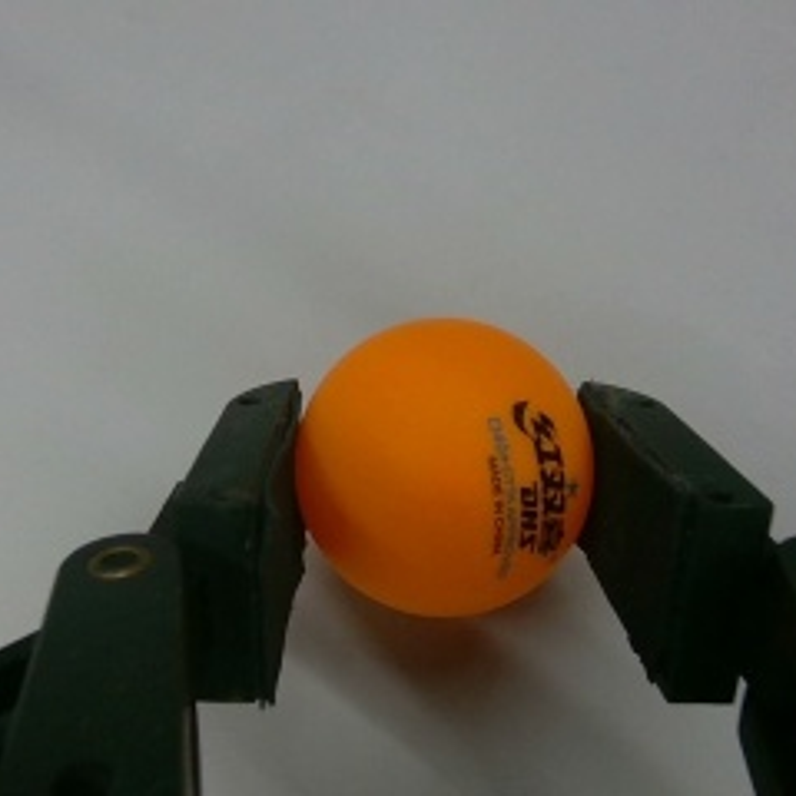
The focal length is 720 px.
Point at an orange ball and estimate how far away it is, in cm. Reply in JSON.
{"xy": [442, 456], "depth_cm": 7.0}
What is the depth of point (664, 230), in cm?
14.8
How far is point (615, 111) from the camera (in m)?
0.162
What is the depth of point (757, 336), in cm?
13.7
